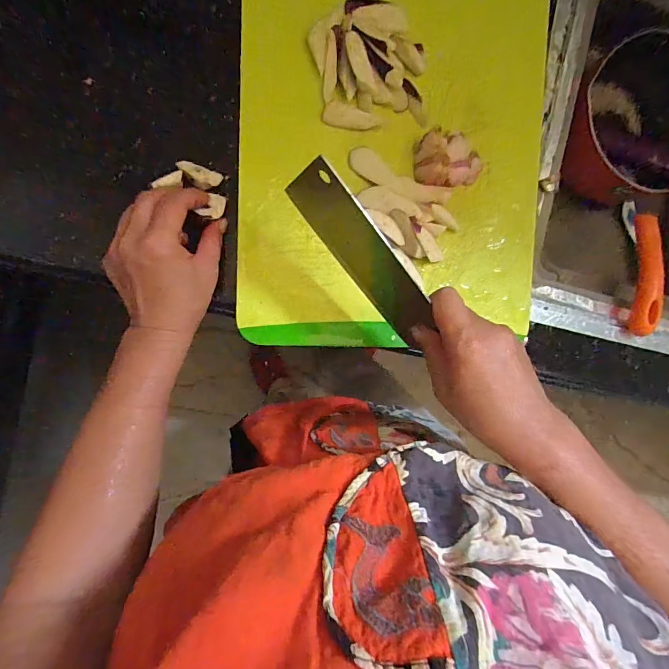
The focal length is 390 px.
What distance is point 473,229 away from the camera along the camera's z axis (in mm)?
387

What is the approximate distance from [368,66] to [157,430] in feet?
1.143

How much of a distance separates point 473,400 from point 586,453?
3.27 inches

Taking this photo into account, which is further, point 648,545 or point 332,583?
point 648,545

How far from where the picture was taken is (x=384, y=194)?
0.357m

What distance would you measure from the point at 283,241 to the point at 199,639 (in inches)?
11.53

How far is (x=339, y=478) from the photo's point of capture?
0.241 meters

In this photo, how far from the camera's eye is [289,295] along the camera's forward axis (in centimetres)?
36.5

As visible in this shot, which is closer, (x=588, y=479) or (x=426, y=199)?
(x=588, y=479)

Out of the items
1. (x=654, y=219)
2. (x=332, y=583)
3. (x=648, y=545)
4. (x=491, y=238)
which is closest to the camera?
(x=332, y=583)

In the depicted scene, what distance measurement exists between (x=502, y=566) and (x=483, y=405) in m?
0.093

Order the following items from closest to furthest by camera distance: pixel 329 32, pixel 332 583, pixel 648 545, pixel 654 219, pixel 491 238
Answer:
pixel 332 583 < pixel 648 545 < pixel 329 32 < pixel 491 238 < pixel 654 219

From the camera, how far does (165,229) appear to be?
29.1cm

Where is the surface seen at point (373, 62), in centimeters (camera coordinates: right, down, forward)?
(3.4, -23.6, 34.1)

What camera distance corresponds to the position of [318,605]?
0.178 metres

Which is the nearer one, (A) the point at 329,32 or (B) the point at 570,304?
(A) the point at 329,32

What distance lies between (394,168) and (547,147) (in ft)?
0.581

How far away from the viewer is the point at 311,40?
1.129 feet

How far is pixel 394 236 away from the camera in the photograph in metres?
0.353

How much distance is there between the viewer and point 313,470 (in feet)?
0.806

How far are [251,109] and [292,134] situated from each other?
0.133 feet

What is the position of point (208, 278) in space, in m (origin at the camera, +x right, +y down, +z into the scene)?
(-0.104, -0.046, 0.323)

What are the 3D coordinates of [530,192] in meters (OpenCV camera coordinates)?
(0.198, -0.144, 0.397)
